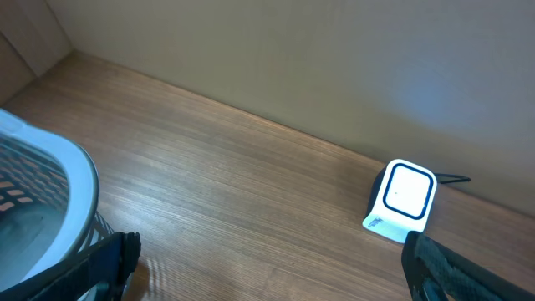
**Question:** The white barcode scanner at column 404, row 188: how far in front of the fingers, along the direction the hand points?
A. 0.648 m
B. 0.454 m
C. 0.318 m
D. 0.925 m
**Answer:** C.

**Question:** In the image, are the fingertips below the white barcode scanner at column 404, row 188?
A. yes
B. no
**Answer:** A.

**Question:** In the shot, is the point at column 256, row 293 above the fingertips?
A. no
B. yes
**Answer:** A.

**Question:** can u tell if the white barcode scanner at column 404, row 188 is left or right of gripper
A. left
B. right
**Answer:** B.

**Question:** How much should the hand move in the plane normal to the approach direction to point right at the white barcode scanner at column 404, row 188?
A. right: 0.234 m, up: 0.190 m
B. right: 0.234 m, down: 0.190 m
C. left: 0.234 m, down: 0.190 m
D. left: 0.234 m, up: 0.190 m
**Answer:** B.

